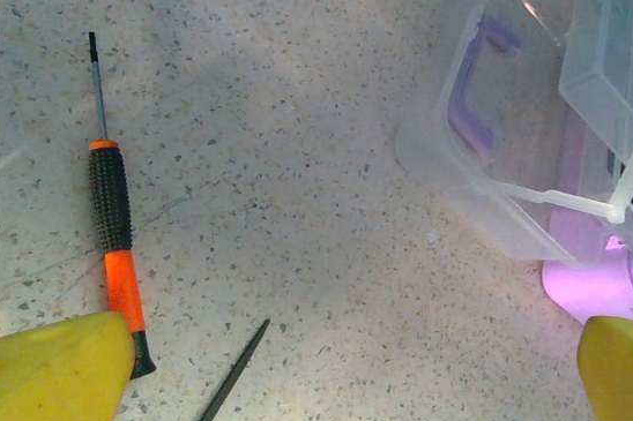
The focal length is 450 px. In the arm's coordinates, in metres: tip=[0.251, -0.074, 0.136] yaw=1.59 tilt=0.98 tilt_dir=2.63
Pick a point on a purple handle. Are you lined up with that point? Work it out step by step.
Purple handle: at (471, 129)
Spot straight below the gripper: (175, 332)
Error right in the picture ≈ 0.190 m
Error up in the picture ≈ 0.141 m
Picture right, in the arm's axes = (cos(yaw), sin(yaw)) = (cos(1.59), sin(1.59)) = (-0.019, 1.000)
Picture up, in the arm's axes = (-sin(yaw), cos(yaw)) = (-1.000, -0.019)
Move = error right × picture right + error up × picture up = 0.190 × (-0.019, 1.000) + 0.141 × (-1.000, -0.019) = (-0.145, 0.187) m
Target = tip + move = (0.251, -0.074) + (-0.145, 0.187) = (0.106, 0.113) m
Distance to move = √((-0.145)² + 0.187²) = 0.237 m
Lined up (within 0.02 m)? 0.237 ≥ 0.02, so no
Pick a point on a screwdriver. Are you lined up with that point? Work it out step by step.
Screwdriver: at (108, 178)
Spot straight below the gripper: (175, 332)
Error right in the picture ≈ -0.038 m
Error up in the picture ≈ 0.058 m
Picture right, in the arm's axes = (cos(yaw), sin(yaw)) = (cos(1.59), sin(1.59)) = (-0.019, 1.000)
Picture up, in the arm's axes = (-sin(yaw), cos(yaw)) = (-1.000, -0.019)
Move = error right × picture right + error up × picture up = -0.038 × (-0.019, 1.000) + 0.058 × (-1.000, -0.019) = (-0.057, -0.039) m
Target = tip + move = (0.251, -0.074) + (-0.057, -0.039) = (0.194, -0.113) m
Distance to move = √((-0.057)² + (-0.039)²) = 0.069 m
Lined up (within 0.02 m)? 0.069 ≥ 0.02, so no
